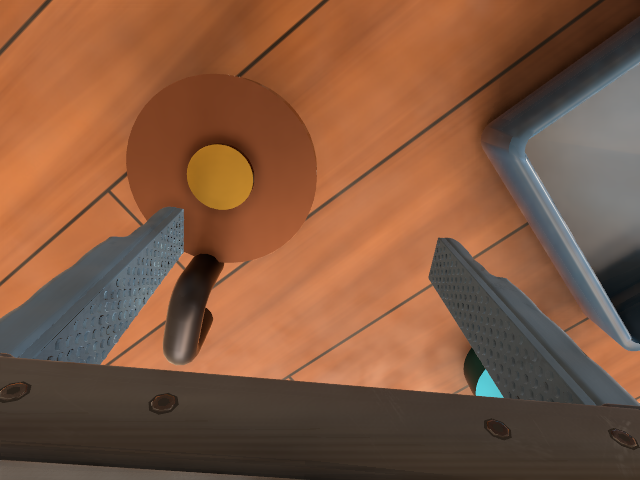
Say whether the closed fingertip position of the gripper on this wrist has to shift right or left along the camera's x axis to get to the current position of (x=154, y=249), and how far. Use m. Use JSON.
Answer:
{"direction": "left", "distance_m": 0.062}

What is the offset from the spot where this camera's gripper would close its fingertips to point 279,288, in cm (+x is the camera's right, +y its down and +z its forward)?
(-2.6, 3.5, 10.0)

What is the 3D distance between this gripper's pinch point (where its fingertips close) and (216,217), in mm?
56

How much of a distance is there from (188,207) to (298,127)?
74 mm

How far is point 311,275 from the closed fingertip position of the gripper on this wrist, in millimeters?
99

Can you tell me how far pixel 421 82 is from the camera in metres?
0.256

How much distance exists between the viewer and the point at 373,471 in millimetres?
61

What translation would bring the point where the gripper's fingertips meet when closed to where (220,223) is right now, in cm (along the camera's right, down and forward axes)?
(-5.0, -1.1, 1.4)

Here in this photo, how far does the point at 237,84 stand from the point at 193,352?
0.138 m

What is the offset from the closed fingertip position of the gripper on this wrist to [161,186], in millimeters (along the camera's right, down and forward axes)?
(-80, -31, 6)

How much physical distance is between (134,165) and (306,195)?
0.299 feet

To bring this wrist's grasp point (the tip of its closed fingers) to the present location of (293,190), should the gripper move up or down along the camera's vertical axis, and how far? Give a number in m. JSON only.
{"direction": "up", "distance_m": 0.029}

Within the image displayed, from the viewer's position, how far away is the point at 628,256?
0.953 feet

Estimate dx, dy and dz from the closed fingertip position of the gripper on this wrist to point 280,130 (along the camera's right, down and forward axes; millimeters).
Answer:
(-16, -58, -4)

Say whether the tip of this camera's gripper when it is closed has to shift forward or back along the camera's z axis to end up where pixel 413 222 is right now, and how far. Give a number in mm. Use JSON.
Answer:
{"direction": "forward", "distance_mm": 81}

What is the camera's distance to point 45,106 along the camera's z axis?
0.261 m

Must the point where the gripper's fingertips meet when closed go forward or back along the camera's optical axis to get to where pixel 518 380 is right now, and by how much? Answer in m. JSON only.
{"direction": "back", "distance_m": 0.082}

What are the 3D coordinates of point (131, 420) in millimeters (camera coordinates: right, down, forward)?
(-30, 29, 64)

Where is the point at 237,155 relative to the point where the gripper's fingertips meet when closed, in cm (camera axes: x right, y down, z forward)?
(-3.7, -4.5, -0.4)

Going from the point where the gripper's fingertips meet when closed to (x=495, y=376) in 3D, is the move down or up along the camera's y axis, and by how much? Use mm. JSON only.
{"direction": "down", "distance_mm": 45}
